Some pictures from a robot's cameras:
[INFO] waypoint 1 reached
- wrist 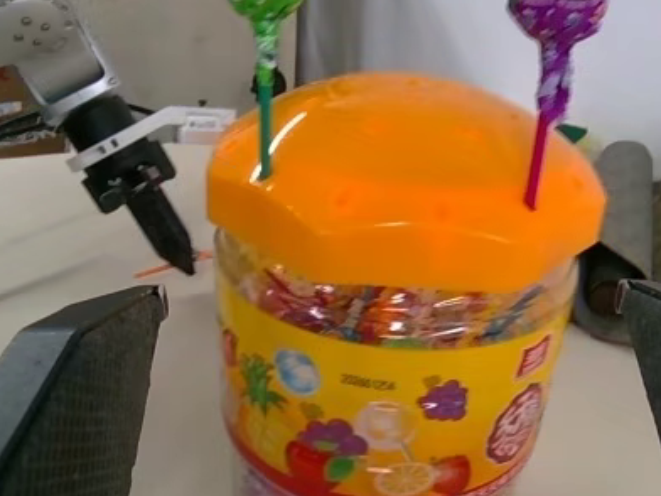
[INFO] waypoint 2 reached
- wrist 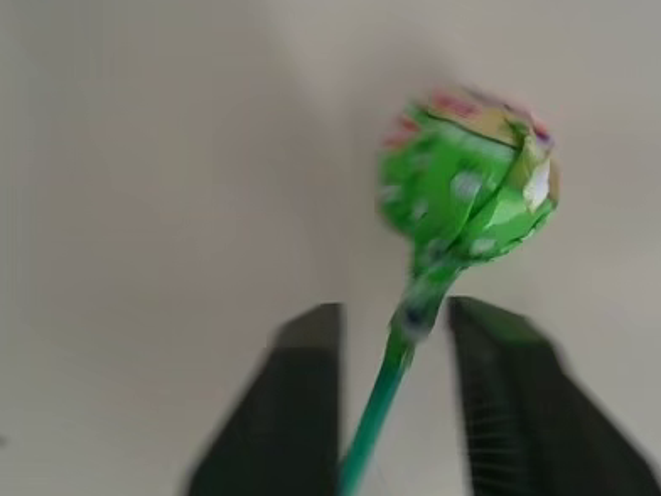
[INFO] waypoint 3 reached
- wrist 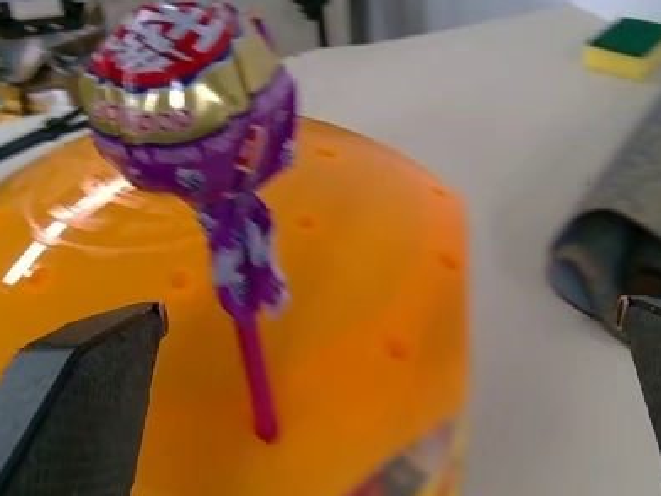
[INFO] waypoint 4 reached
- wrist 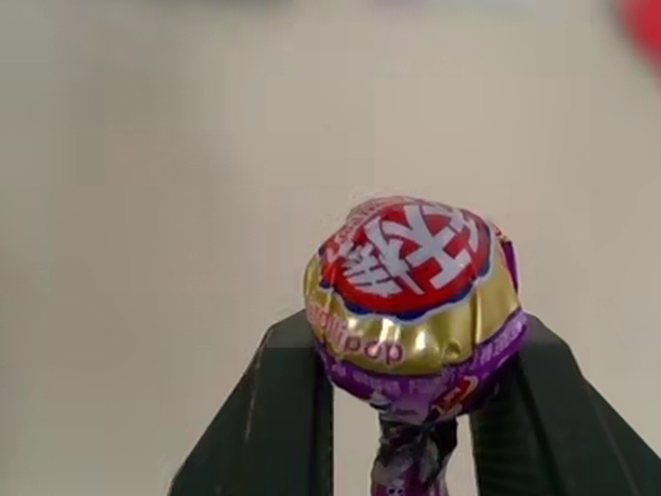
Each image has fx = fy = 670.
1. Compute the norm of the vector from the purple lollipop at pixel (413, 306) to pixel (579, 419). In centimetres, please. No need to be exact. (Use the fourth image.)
The 3D distance between the purple lollipop at pixel (413, 306) and pixel (579, 419) comes to 2cm.
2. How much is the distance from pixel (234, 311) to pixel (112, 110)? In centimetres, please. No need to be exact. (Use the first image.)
Between pixel (234, 311) and pixel (112, 110), the distance is 25cm.
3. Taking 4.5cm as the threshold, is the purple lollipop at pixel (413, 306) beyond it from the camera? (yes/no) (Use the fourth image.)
yes
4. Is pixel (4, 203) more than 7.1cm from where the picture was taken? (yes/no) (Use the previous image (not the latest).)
yes
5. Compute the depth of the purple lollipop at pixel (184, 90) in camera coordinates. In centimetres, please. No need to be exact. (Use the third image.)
Looking through the camera, the purple lollipop at pixel (184, 90) is about 10cm away.
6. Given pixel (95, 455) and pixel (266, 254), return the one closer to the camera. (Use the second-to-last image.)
Of pixel (95, 455) and pixel (266, 254), the camera is closer to pixel (95, 455).
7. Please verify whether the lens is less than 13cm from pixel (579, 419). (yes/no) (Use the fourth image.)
yes
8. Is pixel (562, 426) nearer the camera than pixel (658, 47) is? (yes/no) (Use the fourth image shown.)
yes
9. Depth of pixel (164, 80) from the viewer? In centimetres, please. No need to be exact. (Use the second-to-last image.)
The camera is separated from pixel (164, 80) by 10cm.
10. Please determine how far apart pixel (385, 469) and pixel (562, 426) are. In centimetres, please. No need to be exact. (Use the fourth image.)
Measured in 3D, the distance from pixel (385, 469) to pixel (562, 426) is 3cm.
